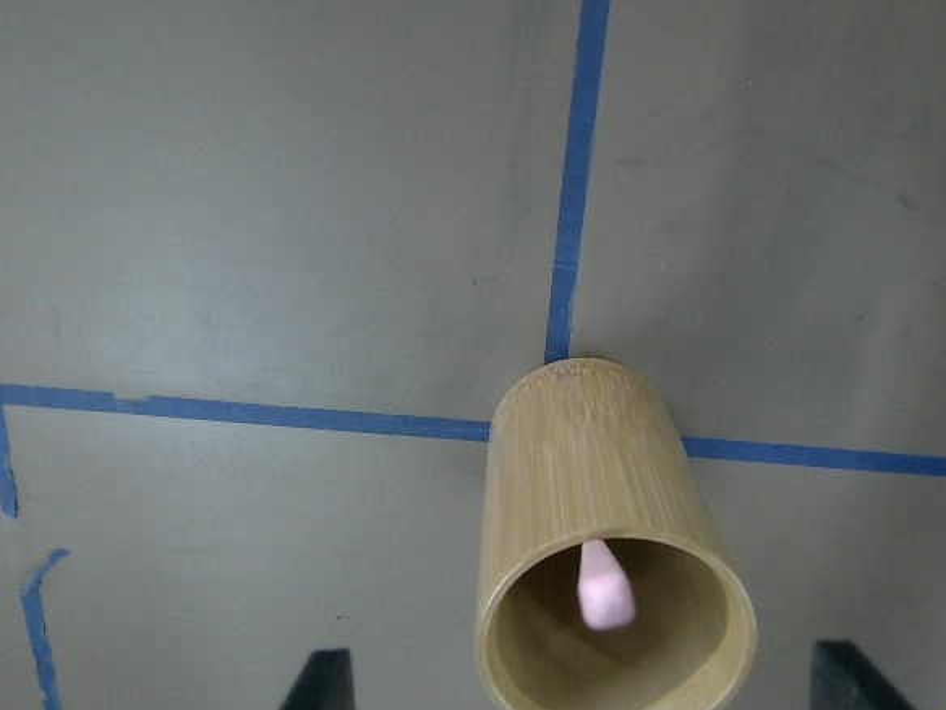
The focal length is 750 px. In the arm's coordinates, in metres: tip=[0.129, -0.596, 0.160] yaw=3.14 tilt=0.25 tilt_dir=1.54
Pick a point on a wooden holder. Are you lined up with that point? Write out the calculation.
Wooden holder: pixel (588, 461)
Where the gripper would land: (564, 530)
Error right in the picture ≈ 0.009 m
Error up in the picture ≈ 0.006 m
Picture right, in the arm's axes = (cos(yaw), sin(yaw)) = (cos(3.14), sin(3.14)) = (-1.000, 0.002)
Picture up, in the arm's axes = (-sin(yaw), cos(yaw)) = (-0.002, -1.000)
Move = error right × picture right + error up × picture up = 0.009 × (-1.000, 0.002) + 0.006 × (-0.002, -1.000) = (-0.009, -0.006) m
New position = tip + move = (0.129, -0.596) + (-0.009, -0.006) = (0.120, -0.602) m
Distance to move = √((-0.009)² + (-0.006)²) = 0.011 m
Lined up (within 0.02 m)? 0.011 < 0.02, so yes
